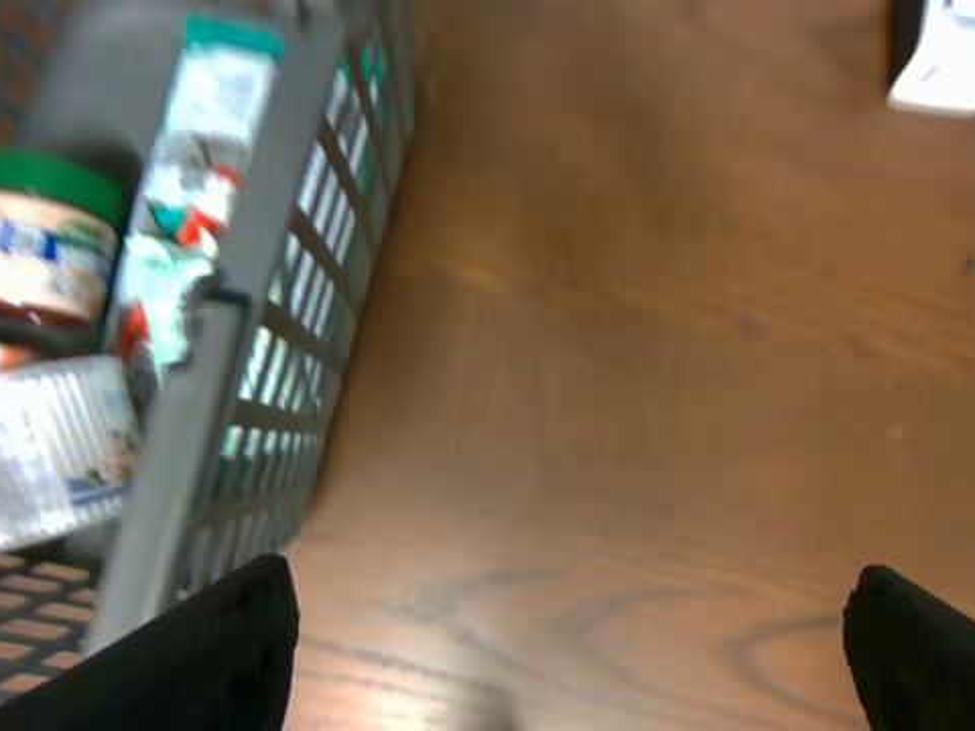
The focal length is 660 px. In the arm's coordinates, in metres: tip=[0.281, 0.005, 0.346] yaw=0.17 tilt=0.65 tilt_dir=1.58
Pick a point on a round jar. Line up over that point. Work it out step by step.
Round jar: pixel (41, 206)
Spot straight below the gripper: (514, 510)
Gap right in the picture ≈ -0.259 m
Gap up in the picture ≈ 0.161 m
Picture right, in the arm's axes = (cos(yaw), sin(yaw)) = (cos(0.17), sin(0.17)) = (0.986, 0.169)
Picture up, in the arm's axes = (-sin(yaw), cos(yaw)) = (-0.169, 0.986)
Move = gap right × picture right + gap up × picture up = -0.259 × (0.986, 0.169) + 0.161 × (-0.169, 0.986) = (-0.283, 0.115) m
Goal = tip + move = (0.281, 0.005) + (-0.283, 0.115) = (-0.002, 0.120) m
Length of the move = √((-0.283)² + 0.115²) = 0.305 m
Lined up before moving (within 0.02 m)? 0.305 ≥ 0.02, so no
